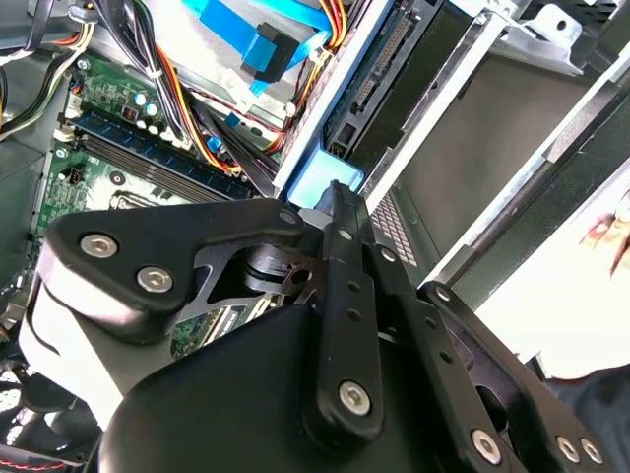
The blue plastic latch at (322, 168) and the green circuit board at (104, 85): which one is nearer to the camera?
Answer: blue plastic latch
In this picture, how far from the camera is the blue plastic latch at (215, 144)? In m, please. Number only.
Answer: 0.261
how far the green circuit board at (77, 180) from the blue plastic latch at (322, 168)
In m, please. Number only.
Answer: 0.237
